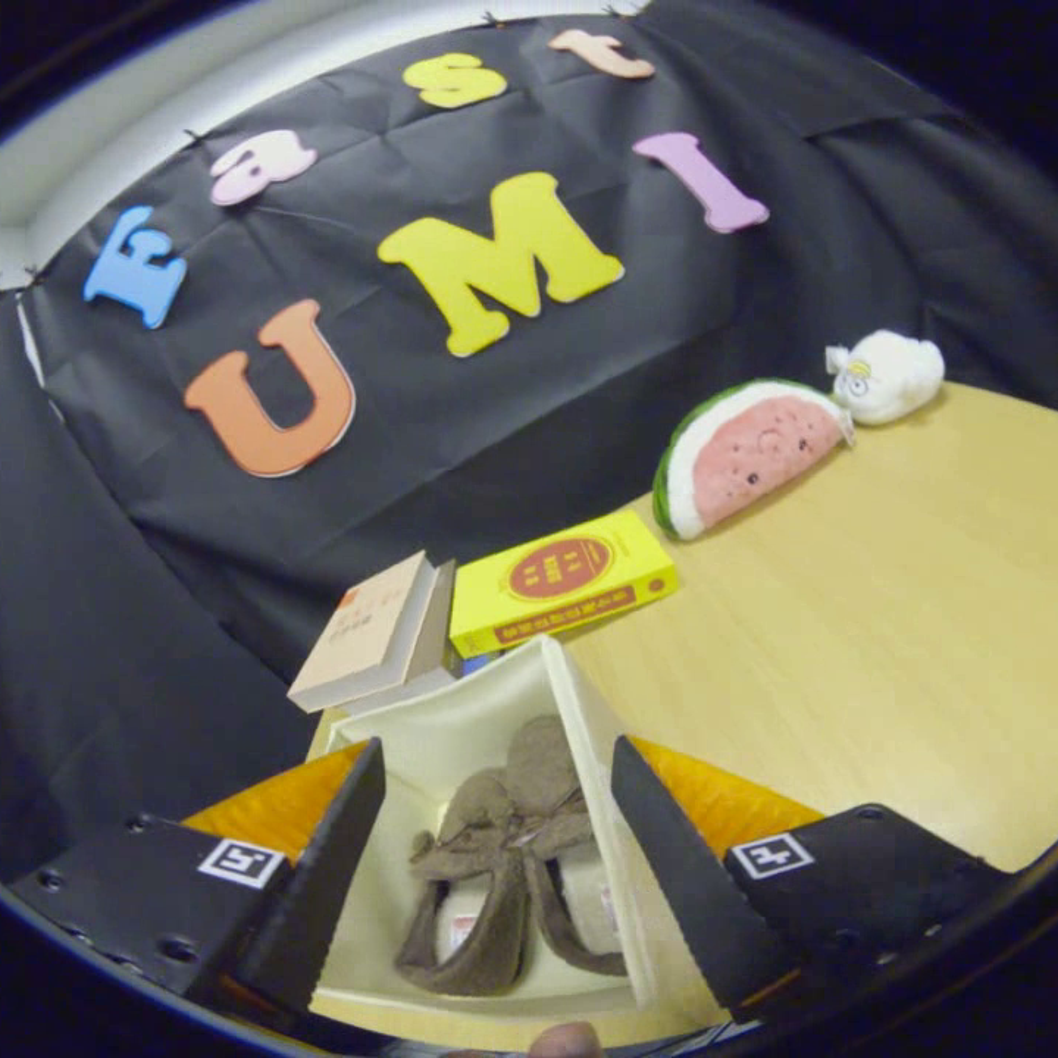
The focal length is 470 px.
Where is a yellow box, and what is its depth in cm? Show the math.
Location: (589, 570)
Edge pixels: (452, 619), (661, 547)
Size in the image = √((661 - 452)² + (619 - 547)²) = 221 px
Physical size ≈ 27.0 cm
Distance = focal length × physical size / size in the image = 470 × 27.0 / 221 = 57.4 cm
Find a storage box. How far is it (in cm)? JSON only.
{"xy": [445, 729], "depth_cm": 31.8}
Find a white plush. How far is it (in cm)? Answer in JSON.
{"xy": [889, 372], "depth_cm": 46.6}
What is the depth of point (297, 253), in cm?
65.4
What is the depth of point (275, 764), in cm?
84.9
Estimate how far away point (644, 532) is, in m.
0.578
